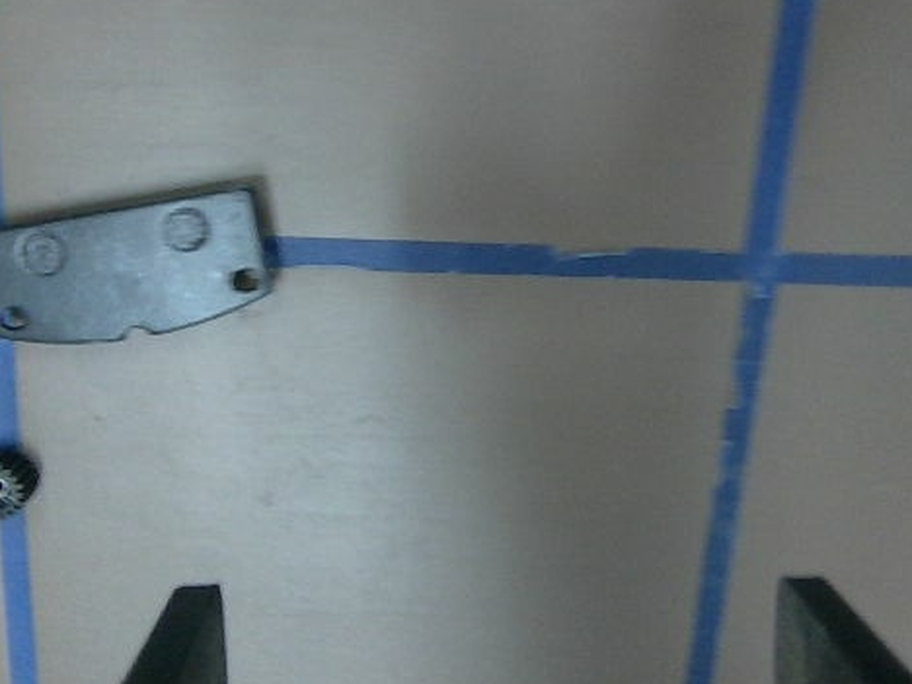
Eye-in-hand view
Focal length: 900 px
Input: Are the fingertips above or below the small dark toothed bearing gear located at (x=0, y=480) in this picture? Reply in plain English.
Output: In the picture, the fingertips are below the small dark toothed bearing gear located at (x=0, y=480).
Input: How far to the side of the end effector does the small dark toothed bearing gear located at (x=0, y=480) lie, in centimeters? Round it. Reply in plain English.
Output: The lateral move that lines the hand up with the small dark toothed bearing gear located at (x=0, y=480) is 15 cm left.
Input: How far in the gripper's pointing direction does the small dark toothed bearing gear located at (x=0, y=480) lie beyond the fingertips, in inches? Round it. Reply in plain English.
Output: The along-axis distance from the fingertips to the small dark toothed bearing gear located at (x=0, y=480) works out to 5 in.
